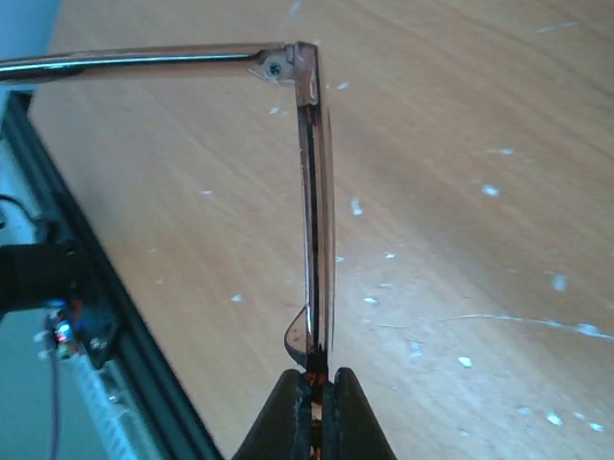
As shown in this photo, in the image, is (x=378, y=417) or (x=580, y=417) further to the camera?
(x=378, y=417)

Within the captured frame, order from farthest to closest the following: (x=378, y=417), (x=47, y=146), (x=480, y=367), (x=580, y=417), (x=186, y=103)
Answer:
(x=47, y=146) → (x=186, y=103) → (x=378, y=417) → (x=480, y=367) → (x=580, y=417)

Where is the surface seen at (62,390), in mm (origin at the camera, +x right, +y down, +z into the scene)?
(-265, 174, 492)

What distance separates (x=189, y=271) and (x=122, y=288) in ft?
0.33

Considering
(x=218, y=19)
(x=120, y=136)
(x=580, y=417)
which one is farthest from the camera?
(x=120, y=136)

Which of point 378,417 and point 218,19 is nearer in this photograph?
point 378,417

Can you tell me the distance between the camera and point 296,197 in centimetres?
27.9

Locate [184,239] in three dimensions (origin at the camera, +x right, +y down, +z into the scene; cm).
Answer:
(-9.4, 0.7, 35.3)

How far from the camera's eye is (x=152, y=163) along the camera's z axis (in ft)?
1.25

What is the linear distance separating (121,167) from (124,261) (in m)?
0.09

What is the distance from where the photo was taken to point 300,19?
0.913 feet

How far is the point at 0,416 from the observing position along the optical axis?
61.7 centimetres

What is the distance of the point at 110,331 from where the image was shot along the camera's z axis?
1.331 ft

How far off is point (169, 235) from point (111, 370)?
15.3cm

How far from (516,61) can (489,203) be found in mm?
63

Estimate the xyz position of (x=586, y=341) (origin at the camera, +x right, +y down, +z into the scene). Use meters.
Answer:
(0.112, 0.045, 0.179)

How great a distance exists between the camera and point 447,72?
218 mm

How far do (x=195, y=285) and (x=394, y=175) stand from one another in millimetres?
183

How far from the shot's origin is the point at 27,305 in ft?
1.35

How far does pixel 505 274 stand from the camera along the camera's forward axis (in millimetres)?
200

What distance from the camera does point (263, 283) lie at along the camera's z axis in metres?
0.30

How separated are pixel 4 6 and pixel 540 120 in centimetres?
61.2

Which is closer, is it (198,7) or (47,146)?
(198,7)
